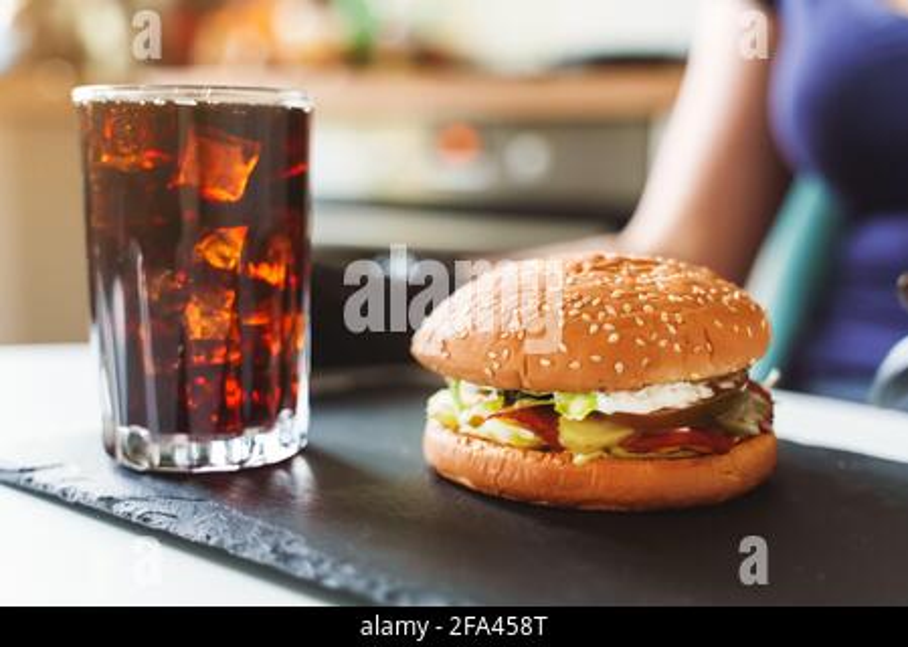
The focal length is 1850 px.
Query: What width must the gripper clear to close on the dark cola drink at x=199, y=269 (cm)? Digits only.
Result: 7.0
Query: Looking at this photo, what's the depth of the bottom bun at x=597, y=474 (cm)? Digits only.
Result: 57.3
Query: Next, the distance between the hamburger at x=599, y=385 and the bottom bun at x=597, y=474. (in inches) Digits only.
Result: 1.1
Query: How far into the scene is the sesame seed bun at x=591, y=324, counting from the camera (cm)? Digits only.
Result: 57.7
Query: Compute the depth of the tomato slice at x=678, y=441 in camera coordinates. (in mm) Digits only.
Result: 581
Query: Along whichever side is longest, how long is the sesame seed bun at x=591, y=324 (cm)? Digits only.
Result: 11.0
